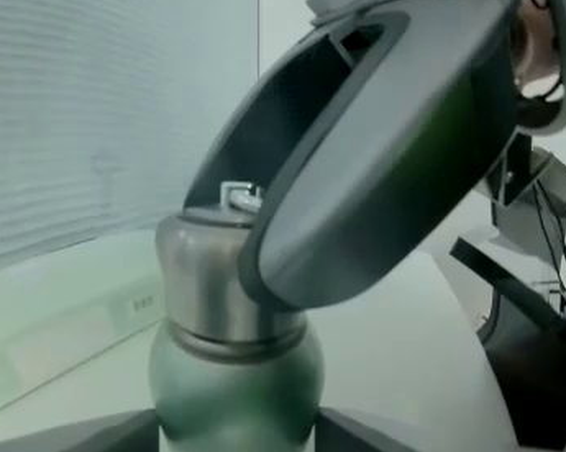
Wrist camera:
From the camera, pixel (99, 79) is more distant than the travel cup @ (235, 418) by 31 cm.
Looking at pixel (315, 231) and pixel (61, 367), the one further back is pixel (61, 367).
Pixel (315, 231) lies at a distance from the travel cup @ (235, 418) of about 6 cm.
With pixel (189, 348) set to zero depth, pixel (371, 343) sits at 16 cm.
The distance of pixel (320, 423) from pixel (99, 79) is about 57 cm.
The estimated depth of pixel (320, 423) from the camera is 7 cm.
A string stretched from pixel (61, 367) to pixel (371, 343) would measure 28 cm.
From pixel (348, 428) to pixel (189, 348) it is 5 cm.
